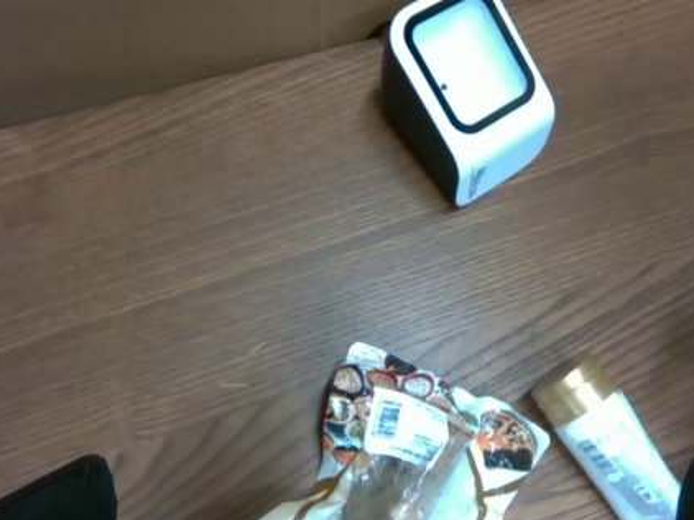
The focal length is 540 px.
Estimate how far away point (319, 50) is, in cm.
43.5
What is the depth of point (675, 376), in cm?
38.6
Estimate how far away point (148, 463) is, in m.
0.34
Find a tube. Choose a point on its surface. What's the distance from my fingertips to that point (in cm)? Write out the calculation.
Where the fingertips would meet: pixel (383, 487), depth ≈ 9.5 cm
Tube: pixel (586, 405), depth ≈ 32.9 cm
Ahead = object depth - fingertip depth = 32.9 - 9.5 = 23.4 cm
Right of the fingertips ≈ 12.3 cm
Down from the fingertips ≈ 3.3 cm
Distance = sqrt(ahead^2 + right^2 + down^2) = sqrt(23.4^2 + 12.3^2 + 3.3^2) = 26.6 cm
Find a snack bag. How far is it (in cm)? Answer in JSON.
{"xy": [431, 450], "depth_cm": 31.7}
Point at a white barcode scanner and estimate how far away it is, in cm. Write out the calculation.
Position in the image: (469, 104)
Edge pixels: (396, 129), (527, 52)
Size in the image = sqrt((527 - 396)^2 + (129 - 52)^2) = 152 px
True size ≈ 10.4 cm
Depth = focal length * true size / size in the image = 540 * 10.4 / 152 = 36.9 cm
